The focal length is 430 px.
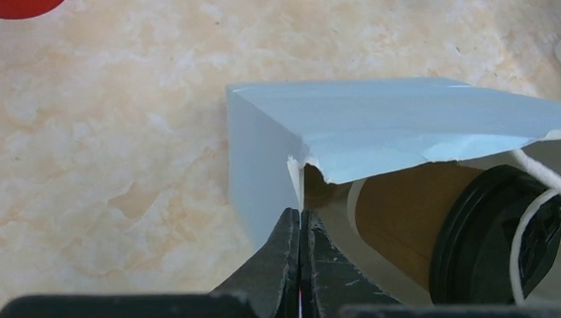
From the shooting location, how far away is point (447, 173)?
0.221 meters

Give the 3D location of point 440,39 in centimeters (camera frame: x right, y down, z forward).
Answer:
(19.4, -14.5, 50.9)

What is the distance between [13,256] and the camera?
34.7 centimetres

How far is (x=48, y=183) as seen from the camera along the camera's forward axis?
36.8 centimetres

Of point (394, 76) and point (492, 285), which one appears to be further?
point (394, 76)

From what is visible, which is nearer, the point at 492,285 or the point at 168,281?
the point at 492,285

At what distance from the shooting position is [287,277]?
0.089m

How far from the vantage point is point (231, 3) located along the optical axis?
18.15 inches

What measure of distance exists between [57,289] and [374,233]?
0.258 meters

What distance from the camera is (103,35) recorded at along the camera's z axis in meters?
0.419

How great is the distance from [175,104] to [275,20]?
14.6cm

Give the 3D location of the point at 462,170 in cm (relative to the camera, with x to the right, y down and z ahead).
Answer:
(9.5, 0.6, 21.9)

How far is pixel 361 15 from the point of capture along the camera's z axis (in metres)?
0.494

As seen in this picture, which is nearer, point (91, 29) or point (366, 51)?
point (91, 29)

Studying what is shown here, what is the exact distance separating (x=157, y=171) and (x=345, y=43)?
0.247 meters

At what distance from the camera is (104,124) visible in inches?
15.49

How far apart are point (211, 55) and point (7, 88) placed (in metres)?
0.183
